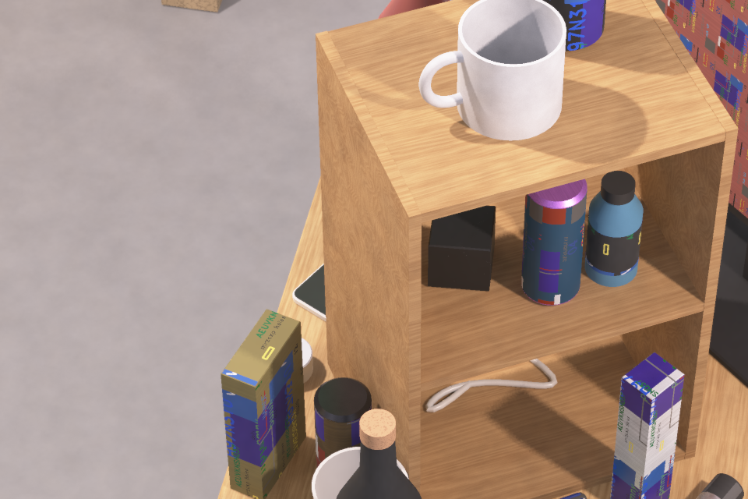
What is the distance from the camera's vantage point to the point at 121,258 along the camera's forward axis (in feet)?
11.652

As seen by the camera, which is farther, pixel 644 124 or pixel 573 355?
pixel 573 355

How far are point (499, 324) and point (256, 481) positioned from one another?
0.985 feet

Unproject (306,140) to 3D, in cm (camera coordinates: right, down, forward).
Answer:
(-9.8, -15.7, 370.5)

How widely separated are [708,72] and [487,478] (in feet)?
1.459

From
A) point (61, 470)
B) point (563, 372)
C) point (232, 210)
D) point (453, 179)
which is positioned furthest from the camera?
point (232, 210)

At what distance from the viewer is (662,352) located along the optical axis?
2441 millimetres

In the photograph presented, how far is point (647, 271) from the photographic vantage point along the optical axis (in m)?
2.322

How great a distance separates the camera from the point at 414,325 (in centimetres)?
217.4

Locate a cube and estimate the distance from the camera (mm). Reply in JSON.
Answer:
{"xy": [462, 249], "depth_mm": 2270}

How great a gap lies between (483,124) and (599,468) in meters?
0.461

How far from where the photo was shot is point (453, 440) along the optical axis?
246.7 cm

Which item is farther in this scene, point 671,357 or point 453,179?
point 671,357

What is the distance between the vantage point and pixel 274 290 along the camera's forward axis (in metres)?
3.508

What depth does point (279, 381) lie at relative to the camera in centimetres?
236.1

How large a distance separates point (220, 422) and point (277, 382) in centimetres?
100.7

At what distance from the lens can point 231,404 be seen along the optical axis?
234.4 cm

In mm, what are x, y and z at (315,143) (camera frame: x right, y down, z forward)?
(-84, -153, 3700)
